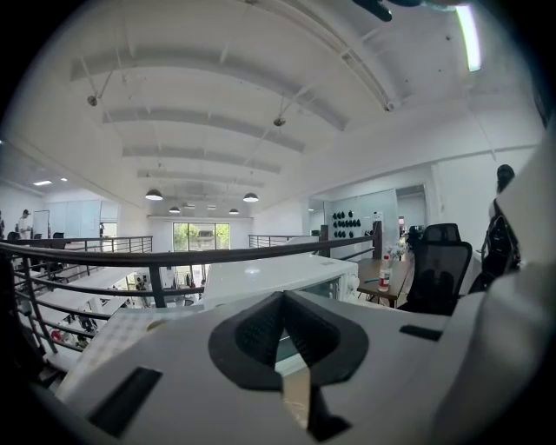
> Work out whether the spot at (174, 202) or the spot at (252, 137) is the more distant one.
The spot at (174, 202).
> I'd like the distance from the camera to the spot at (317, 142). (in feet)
10.5 feet.
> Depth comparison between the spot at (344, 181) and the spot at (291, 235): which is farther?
The spot at (291, 235).
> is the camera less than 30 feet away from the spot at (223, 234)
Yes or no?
Yes.
